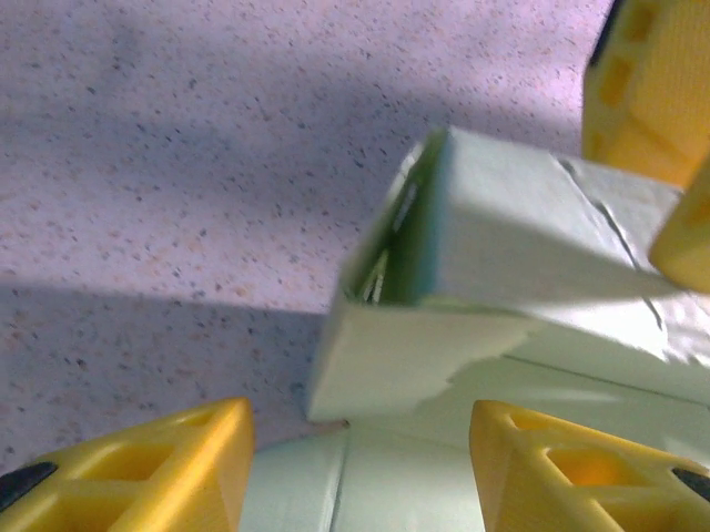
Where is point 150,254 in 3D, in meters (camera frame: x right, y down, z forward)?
(-0.081, -0.004, 0.171)

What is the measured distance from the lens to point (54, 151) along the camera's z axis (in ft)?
0.62

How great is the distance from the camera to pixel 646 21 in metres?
0.09

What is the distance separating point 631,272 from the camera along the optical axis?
0.249 ft

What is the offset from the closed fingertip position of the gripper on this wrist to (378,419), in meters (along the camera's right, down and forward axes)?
(0.007, 0.018, 0.052)

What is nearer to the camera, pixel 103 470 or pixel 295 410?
pixel 103 470

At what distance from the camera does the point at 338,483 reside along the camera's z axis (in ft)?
0.46

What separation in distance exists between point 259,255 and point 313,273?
0.02 m

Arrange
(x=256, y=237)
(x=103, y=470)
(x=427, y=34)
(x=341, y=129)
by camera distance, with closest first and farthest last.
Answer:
(x=103, y=470) < (x=256, y=237) < (x=341, y=129) < (x=427, y=34)

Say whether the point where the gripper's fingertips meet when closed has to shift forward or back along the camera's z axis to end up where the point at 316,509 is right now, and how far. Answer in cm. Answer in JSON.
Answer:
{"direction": "forward", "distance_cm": 4.4}

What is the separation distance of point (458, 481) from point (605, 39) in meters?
0.14

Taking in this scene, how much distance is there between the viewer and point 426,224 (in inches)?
3.01

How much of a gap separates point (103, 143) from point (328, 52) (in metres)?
0.13

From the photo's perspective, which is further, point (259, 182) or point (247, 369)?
point (259, 182)

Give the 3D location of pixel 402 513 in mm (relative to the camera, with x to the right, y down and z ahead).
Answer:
(15, 81, 139)

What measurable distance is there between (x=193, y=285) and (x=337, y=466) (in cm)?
8.6

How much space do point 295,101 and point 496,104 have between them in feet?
0.39

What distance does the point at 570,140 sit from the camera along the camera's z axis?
247mm

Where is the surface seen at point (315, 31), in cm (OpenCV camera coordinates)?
(-2.4, -14.1, 25.9)

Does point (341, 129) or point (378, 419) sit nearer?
point (378, 419)

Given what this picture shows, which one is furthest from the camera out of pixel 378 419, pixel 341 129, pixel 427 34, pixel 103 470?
pixel 427 34

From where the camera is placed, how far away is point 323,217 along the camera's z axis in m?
0.19

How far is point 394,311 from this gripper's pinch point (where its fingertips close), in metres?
0.04

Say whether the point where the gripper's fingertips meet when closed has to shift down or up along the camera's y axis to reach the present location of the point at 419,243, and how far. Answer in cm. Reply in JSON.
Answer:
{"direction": "up", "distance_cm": 3.8}

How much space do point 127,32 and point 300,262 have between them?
0.17 metres

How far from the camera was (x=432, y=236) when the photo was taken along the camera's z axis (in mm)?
72

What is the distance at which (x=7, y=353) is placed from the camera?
145 millimetres
